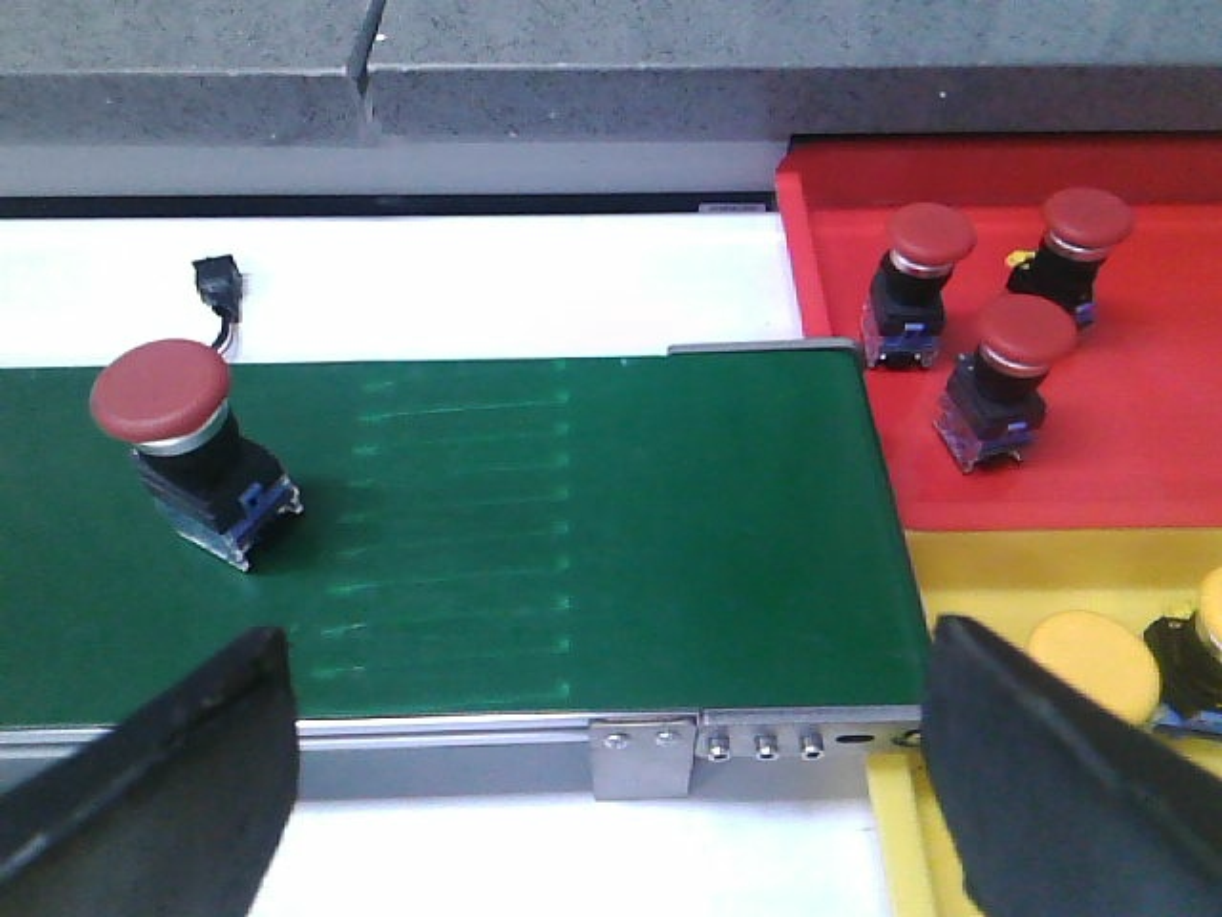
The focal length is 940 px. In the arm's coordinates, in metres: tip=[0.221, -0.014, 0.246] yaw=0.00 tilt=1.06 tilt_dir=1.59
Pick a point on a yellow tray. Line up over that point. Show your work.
Yellow tray: pixel (1007, 581)
Spot straight below the gripper: below the image
Gap right in the image ≈ 0.146 m
Gap up in the image ≈ 0.149 m
Image right, in the arm's axes = (cos(yaw), sin(yaw)) = (cos(0.00), sin(0.00)) = (1.000, 0.000)
Image up, in the arm's axes = (-sin(yaw), cos(yaw)) = (0.000, 1.000)
Move = gap right * image right + gap up * image up = 0.146 * (1.000, 0.000) + 0.149 * (0.000, 1.000) = (0.146, 0.149) m
Goal = tip + move = (0.221, -0.014) + (0.146, 0.149) = (0.367, 0.135) m
Distance to move = sqrt(0.146^2 + 0.149^2) = 0.209 m
Lined up before the move (within 0.02 m)? 0.209 >= 0.02, so no
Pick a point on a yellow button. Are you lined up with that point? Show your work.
Yellow button: pixel (1083, 648)
Spot straight below the gripper: below the image
Gap right in the image ≈ 0.134 m
Gap up in the image ≈ 0.085 m
Image right, in the arm's axes = (cos(yaw), sin(yaw)) = (cos(0.00), sin(0.00)) = (1.000, 0.000)
Image up, in the arm's axes = (-sin(yaw), cos(yaw)) = (0.000, 1.000)
Move = gap right * image right + gap up * image up = 0.134 * (1.000, 0.000) + 0.085 * (0.000, 1.000) = (0.134, 0.085) m
Goal = tip + move = (0.221, -0.014) + (0.134, 0.085) = (0.355, 0.071) m
Distance to move = sqrt(0.134^2 + 0.085^2) = 0.159 m
Lined up (within 0.02 m)? 0.159 >= 0.02, so no
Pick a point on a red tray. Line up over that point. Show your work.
Red tray: pixel (1127, 453)
Spot straight below the gripper: below the image
Gap right in the image ≈ 0.218 m
Gap up in the image ≈ 0.215 m
Image right, in the arm's axes = (cos(yaw), sin(yaw)) = (cos(0.00), sin(0.00)) = (1.000, 0.000)
Image up, in the arm's axes = (-sin(yaw), cos(yaw)) = (0.000, 1.000)
Move = gap right * image right + gap up * image up = 0.218 * (1.000, 0.000) + 0.215 * (0.000, 1.000) = (0.218, 0.215) m
Goal = tip + move = (0.221, -0.014) + (0.218, 0.215) = (0.439, 0.201) m
Distance to move = sqrt(0.218^2 + 0.215^2) = 0.306 m
Lined up before the move (within 0.02 m)? 0.306 >= 0.02, so no
